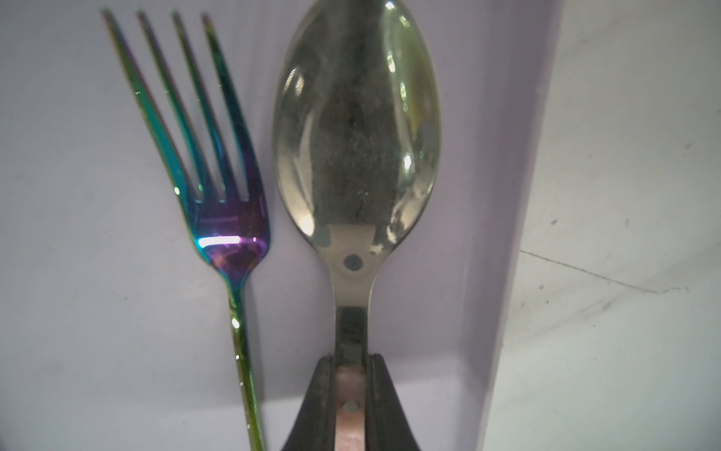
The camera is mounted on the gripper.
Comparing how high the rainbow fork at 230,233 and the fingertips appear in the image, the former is higher.
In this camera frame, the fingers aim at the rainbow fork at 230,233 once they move up.
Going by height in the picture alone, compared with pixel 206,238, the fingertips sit lower.
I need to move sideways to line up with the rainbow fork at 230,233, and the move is 3.7 cm left.
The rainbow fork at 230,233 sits 7.4 cm from the camera.
